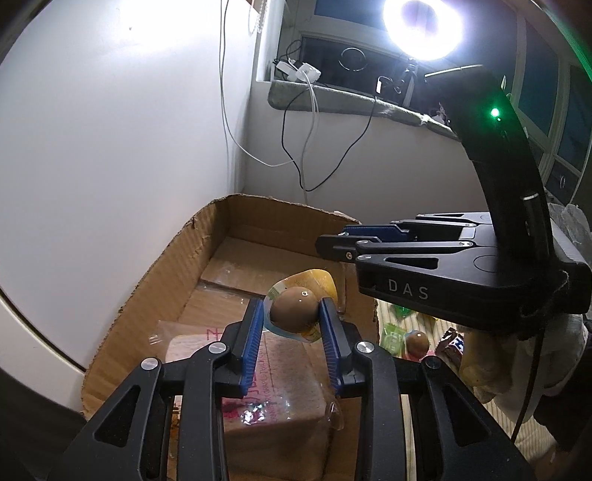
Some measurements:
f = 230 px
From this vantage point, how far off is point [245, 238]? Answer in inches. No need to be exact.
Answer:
11 in
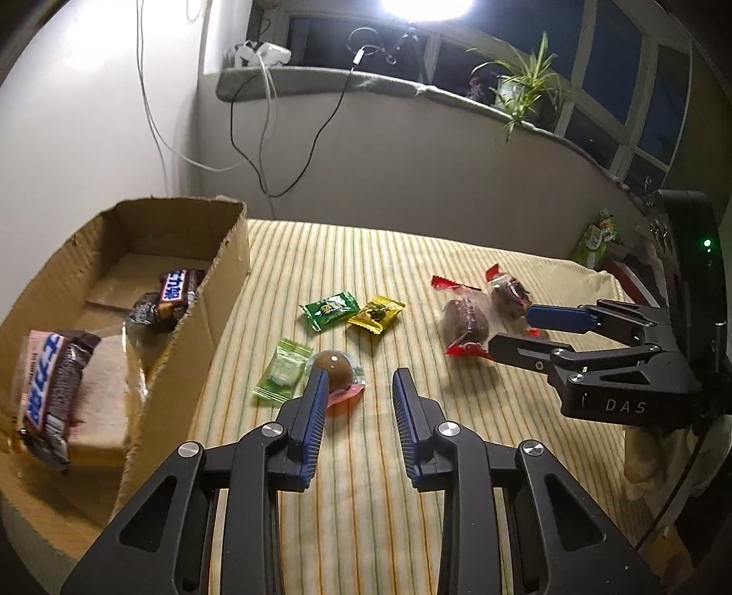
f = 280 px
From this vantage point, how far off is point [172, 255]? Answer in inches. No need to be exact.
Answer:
9 in
